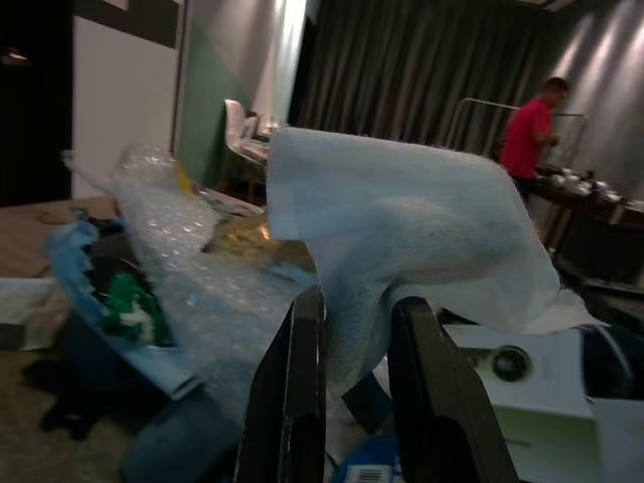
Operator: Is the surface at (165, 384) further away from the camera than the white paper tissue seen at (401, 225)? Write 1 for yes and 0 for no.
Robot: 1
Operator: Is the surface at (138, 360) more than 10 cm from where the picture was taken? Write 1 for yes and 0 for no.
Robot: 1
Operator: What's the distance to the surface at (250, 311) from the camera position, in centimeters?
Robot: 20.6 cm, roughly.
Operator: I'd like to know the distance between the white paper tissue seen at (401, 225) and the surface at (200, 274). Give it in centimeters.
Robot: Somewhere around 16.3 cm.
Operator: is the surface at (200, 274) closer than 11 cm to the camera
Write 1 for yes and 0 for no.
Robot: 0
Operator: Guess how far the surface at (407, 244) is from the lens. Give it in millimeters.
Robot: About 94 mm from the camera.
